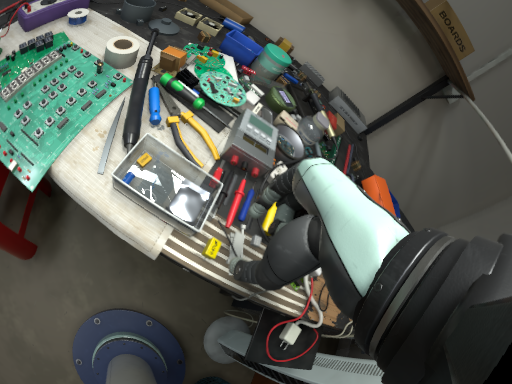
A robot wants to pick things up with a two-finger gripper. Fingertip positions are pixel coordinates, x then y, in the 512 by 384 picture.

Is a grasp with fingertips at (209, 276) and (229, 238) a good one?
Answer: No

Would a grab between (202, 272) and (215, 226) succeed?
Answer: Yes

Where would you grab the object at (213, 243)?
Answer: [[201, 265], [216, 233]]

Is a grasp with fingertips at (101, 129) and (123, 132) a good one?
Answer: Yes

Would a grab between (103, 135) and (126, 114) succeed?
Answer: No

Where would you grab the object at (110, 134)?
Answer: [[103, 129], [122, 133]]

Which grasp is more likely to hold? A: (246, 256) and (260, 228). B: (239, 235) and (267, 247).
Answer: B

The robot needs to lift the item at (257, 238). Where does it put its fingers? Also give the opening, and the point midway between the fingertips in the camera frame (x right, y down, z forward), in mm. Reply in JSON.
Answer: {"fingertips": [[244, 237], [263, 246]], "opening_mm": 34, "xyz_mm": [-3, 71, 293]}

